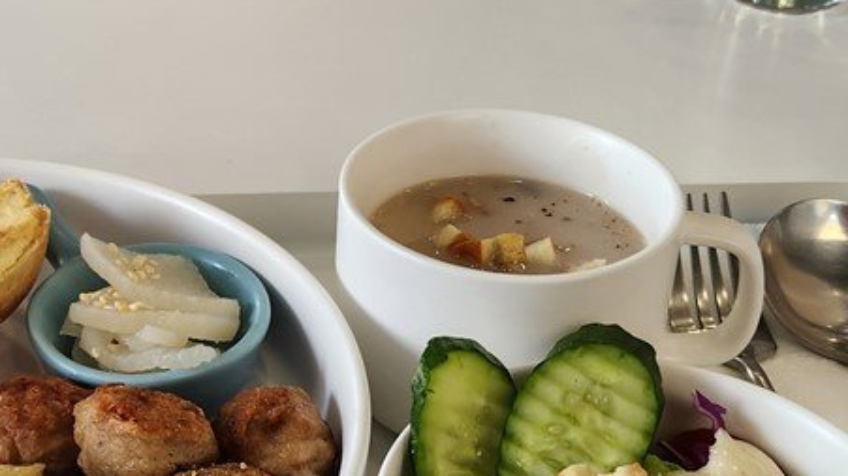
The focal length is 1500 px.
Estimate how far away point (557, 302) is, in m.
0.344
